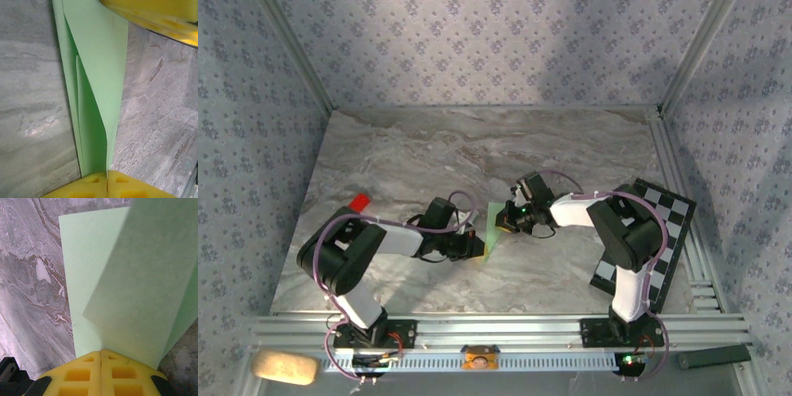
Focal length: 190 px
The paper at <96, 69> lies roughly 6 centimeters from the fingertips.
